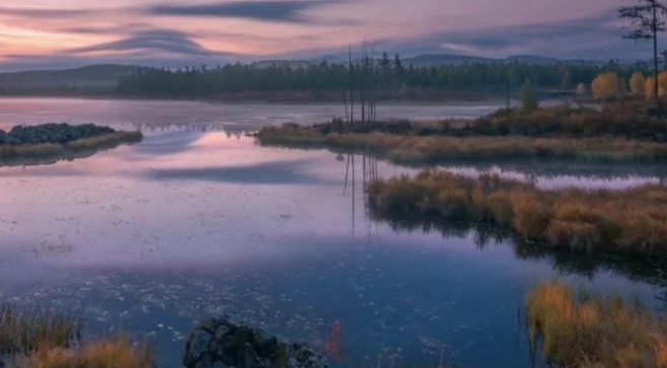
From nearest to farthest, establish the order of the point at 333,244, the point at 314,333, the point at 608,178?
the point at 314,333
the point at 333,244
the point at 608,178

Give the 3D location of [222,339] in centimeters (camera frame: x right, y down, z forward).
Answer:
(-88, 123, 553)

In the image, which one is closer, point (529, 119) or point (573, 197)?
point (573, 197)

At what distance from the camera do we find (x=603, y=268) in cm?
1407

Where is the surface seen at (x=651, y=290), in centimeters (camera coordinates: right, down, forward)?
(553, 185, 1257)

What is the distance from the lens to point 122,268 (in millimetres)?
13595

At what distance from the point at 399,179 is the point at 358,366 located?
14686 mm

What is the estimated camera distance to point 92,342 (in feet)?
30.4

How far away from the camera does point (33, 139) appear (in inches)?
1643

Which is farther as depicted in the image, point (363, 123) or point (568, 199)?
point (363, 123)

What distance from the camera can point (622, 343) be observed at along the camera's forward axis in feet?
29.3

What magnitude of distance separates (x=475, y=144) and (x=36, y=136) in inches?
1043

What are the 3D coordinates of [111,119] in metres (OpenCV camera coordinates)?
(-23.57, -6.89, 73.31)

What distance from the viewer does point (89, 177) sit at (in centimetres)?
2761

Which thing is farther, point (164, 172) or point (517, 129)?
point (517, 129)

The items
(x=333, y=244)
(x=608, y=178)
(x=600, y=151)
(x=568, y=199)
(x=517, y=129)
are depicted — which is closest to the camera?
(x=333, y=244)

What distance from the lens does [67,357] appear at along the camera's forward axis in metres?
7.93

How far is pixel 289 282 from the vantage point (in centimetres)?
1277

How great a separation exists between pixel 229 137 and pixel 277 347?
146 ft

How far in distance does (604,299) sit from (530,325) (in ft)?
4.42

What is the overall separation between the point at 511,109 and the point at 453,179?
29.8 meters

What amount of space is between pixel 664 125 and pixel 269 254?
32.5 meters

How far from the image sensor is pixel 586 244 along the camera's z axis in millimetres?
15244
